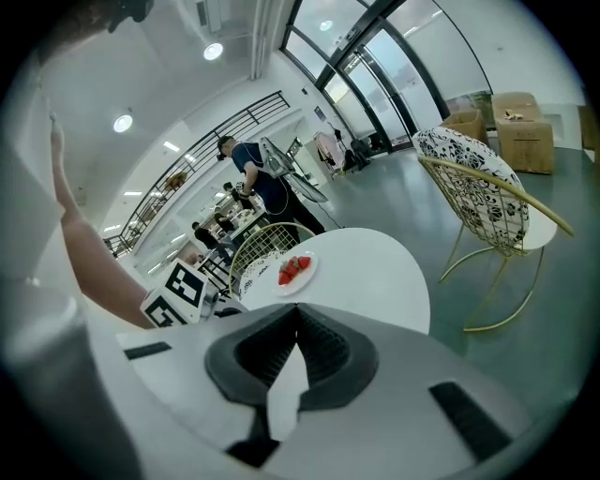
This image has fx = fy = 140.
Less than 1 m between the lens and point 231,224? Nope
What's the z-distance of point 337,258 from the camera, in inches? 12.8 in
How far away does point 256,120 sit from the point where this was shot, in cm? 365.9 cm
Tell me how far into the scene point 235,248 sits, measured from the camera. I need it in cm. 193.6 cm
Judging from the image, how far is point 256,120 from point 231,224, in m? 3.414 m
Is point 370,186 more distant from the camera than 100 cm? Yep
